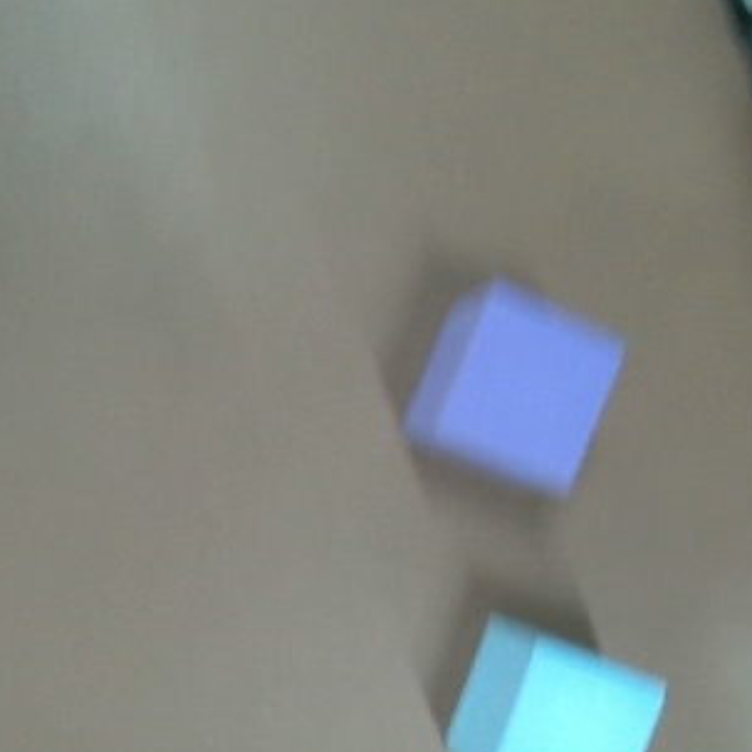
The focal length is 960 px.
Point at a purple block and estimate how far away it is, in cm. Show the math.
Position in the image: (520, 372)
Opposite edges: (483, 468), (549, 303)
Span in the image = sqrt((549 - 483)**2 + (468 - 303)**2) = 178 px
Physical span ~ 6.9 cm
Depth = focal length * physical span / span in the image = 960 * 6.9 / 178 = 37.2 cm
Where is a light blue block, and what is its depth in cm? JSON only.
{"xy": [555, 718], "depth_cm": 38.0}
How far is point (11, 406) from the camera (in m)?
0.400
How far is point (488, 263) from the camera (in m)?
0.431
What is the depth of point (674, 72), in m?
0.443
